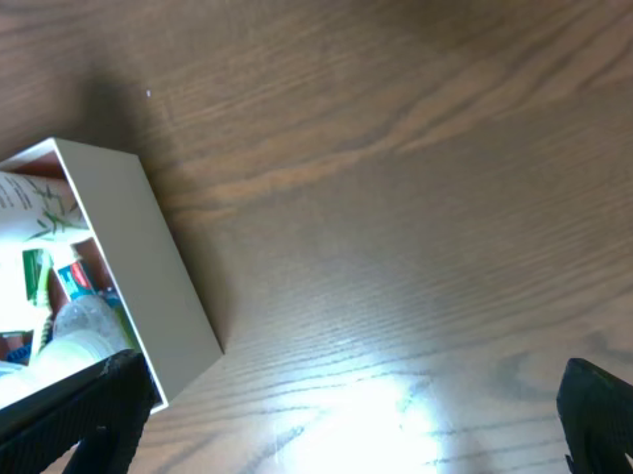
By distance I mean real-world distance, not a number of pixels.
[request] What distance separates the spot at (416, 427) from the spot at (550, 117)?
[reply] 26.9 centimetres.
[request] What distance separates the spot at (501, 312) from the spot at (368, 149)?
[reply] 16.8 centimetres.
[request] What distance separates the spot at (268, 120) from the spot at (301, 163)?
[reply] 4.5 centimetres.
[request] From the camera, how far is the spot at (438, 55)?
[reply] 32.5 centimetres.
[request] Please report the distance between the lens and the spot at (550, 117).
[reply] 31.3 centimetres.
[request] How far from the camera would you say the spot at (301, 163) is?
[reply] 35.1 centimetres.
